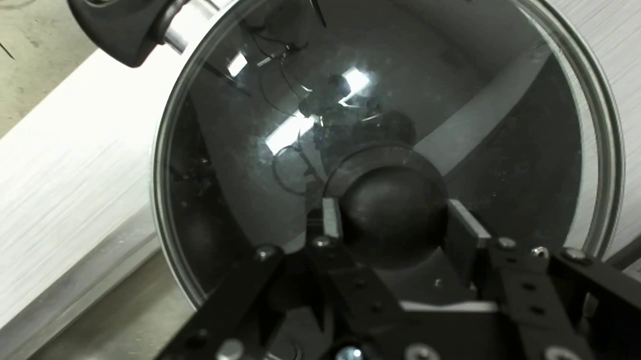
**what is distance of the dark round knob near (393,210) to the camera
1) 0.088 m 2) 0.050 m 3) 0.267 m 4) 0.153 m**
4)

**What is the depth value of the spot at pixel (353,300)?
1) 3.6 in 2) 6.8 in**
1)

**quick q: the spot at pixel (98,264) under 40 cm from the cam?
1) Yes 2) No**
1)

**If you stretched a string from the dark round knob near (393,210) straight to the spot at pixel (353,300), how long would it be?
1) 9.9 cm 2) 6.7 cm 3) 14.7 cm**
2)

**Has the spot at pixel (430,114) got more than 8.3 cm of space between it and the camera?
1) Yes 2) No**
1)

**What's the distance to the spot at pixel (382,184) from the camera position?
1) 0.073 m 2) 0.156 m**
2)

